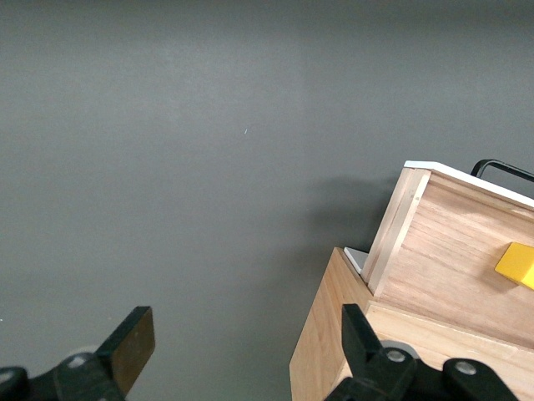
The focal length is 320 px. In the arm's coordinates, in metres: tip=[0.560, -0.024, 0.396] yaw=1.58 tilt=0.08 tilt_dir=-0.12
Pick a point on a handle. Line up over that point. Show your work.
Handle: pixel (499, 164)
Where the gripper would land: (266, 200)
Offset right in the picture ≈ 0.303 m
Offset up in the picture ≈ 0.061 m
Picture right, in the arm's axes = (cos(yaw), sin(yaw)) = (cos(1.58), sin(1.58)) = (-0.009, 1.000)
Picture up, in the arm's axes = (-sin(yaw), cos(yaw)) = (-1.000, -0.009)
Move = offset right × picture right + offset up × picture up = 0.303 × (-0.009, 1.000) + 0.061 × (-1.000, -0.009) = (-0.064, 0.302) m
Goal = tip + move = (0.560, -0.024) + (-0.064, 0.302) = (0.496, 0.278) m
Distance to move = √((-0.064)² + 0.302²) = 0.309 m
Lined up to begin with (within 0.02 m)? 0.309 ≥ 0.02, so no
